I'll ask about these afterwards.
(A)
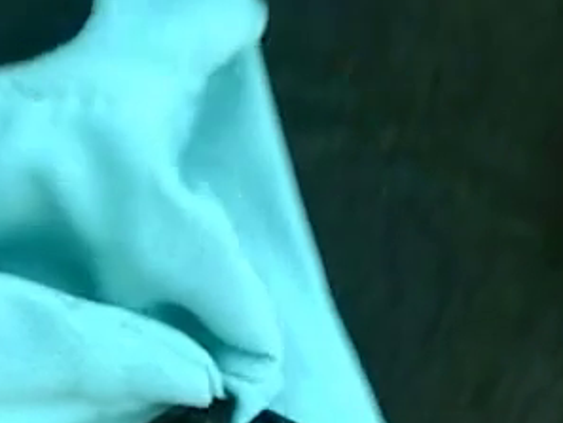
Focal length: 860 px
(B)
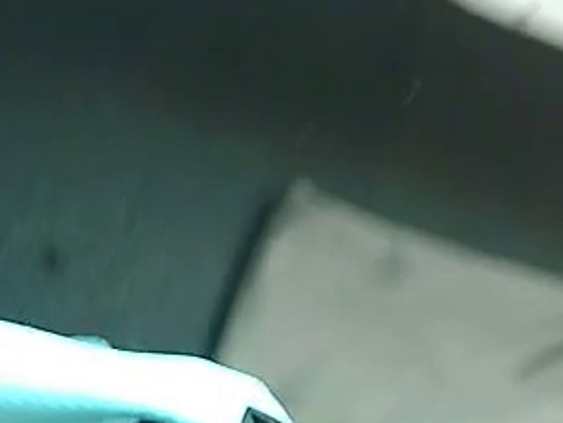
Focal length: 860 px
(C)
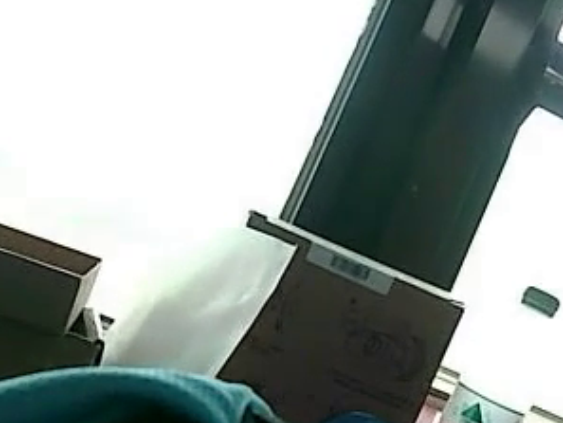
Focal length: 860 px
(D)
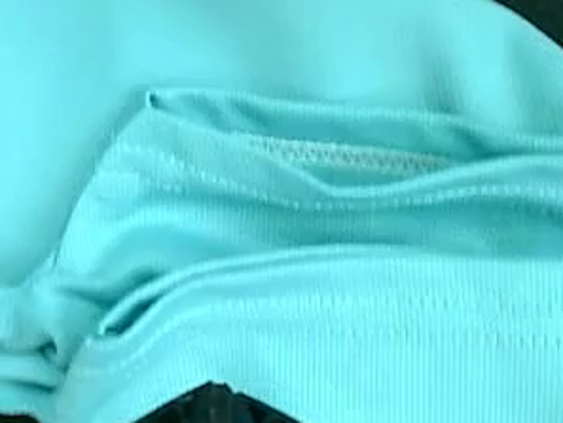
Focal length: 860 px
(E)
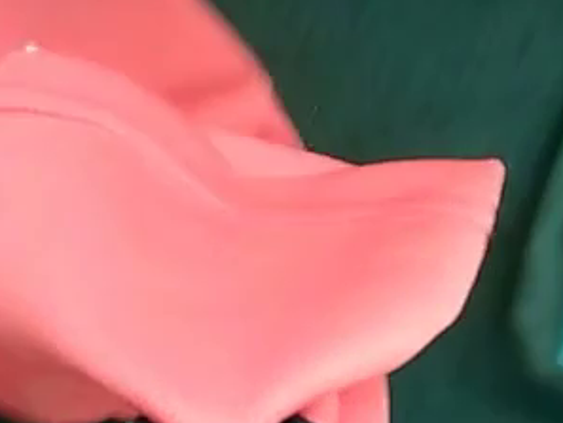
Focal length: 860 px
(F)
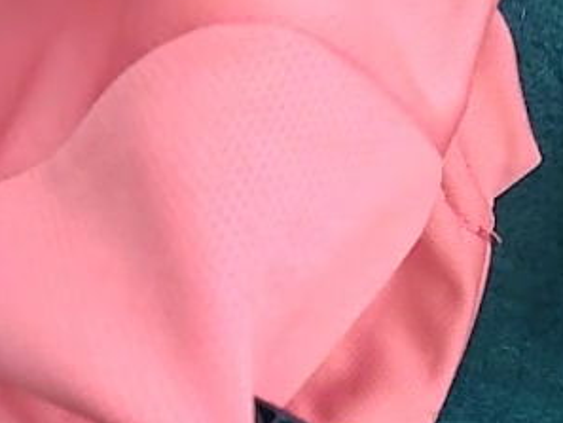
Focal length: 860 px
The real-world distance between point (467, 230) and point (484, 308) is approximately 3.0 centimeters.
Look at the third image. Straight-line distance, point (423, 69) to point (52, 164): 44.0 centimeters.
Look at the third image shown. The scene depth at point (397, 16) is 100.3 centimeters.
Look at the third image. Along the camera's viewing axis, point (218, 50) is 102.2 centimeters out.
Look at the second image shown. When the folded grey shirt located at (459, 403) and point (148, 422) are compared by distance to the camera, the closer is point (148, 422).
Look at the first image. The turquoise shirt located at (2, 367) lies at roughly 12.9 centimeters from the camera.
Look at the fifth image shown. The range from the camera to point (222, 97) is 27.8 centimeters.
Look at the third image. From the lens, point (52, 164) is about 99.4 centimeters away.
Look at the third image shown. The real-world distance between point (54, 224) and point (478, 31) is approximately 53.2 centimeters.
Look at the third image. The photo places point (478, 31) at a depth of 99.8 centimeters.
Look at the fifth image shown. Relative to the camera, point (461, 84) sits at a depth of 30.0 centimeters.
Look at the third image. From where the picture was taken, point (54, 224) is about 99.3 centimeters away.
